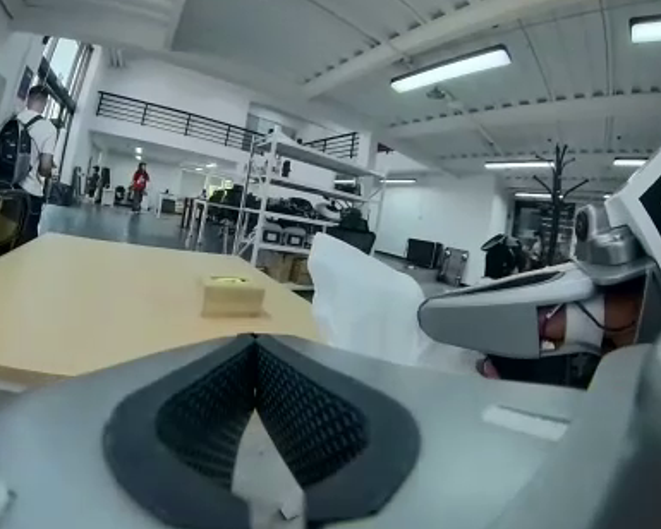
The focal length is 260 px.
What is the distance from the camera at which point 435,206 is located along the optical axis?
5977 mm

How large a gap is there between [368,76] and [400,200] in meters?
3.769

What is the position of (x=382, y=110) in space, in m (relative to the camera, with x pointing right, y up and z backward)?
(0.903, 2.302, -3.647)

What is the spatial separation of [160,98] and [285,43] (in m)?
3.127

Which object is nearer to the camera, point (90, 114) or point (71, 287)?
point (71, 287)

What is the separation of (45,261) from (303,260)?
8.903 ft

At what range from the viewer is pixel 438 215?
5998mm

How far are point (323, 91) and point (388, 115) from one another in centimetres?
139.9

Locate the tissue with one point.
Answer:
[371, 297]

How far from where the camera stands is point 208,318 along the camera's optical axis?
580 millimetres

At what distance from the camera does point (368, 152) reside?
4073mm

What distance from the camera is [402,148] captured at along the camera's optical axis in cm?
459.5

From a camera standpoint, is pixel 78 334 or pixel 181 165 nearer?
pixel 78 334

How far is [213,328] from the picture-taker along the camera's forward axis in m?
0.540

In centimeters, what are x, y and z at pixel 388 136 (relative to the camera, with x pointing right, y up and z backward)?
(110.5, 216.5, -427.0)

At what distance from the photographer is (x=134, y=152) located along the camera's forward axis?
12.201 ft

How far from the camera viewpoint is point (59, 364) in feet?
0.818

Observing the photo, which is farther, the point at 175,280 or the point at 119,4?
the point at 119,4
